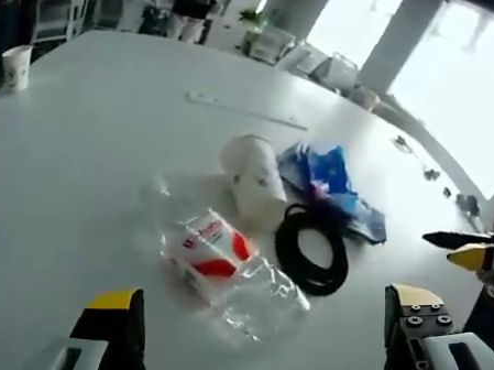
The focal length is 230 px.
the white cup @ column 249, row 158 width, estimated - 5.2 cm
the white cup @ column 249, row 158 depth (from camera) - 25.2 cm
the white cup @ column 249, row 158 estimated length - 11.6 cm
